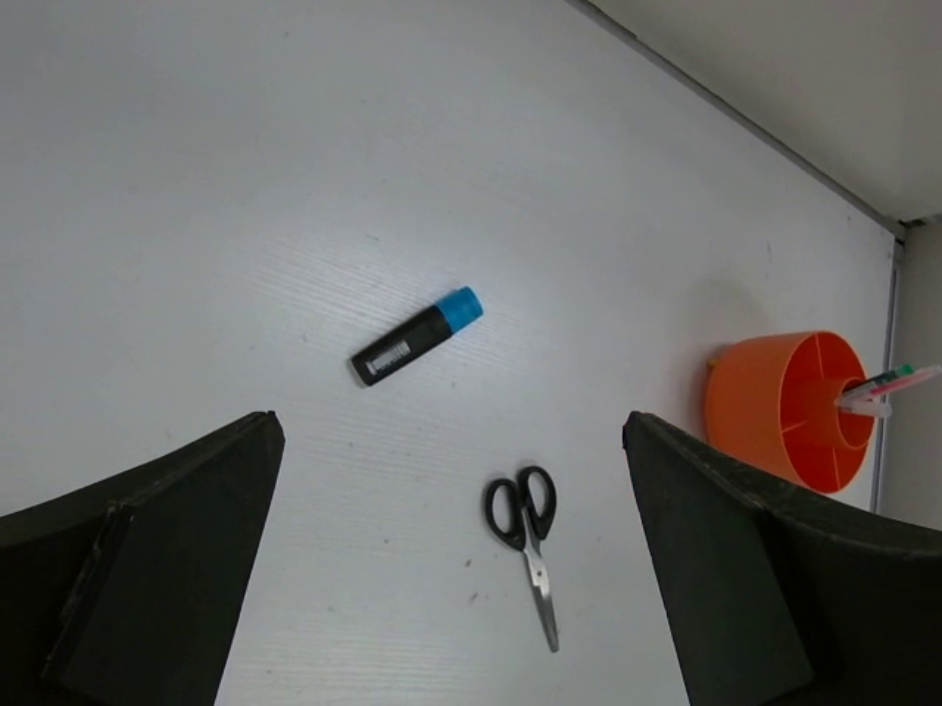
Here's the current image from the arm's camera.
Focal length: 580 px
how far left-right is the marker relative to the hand With respect to the gripper tips, the lateral displacement of the marker is 35 mm to the left.
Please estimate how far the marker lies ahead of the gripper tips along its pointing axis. Depth-wise, along the approach, the marker lies in front of the fingers by 190 mm.
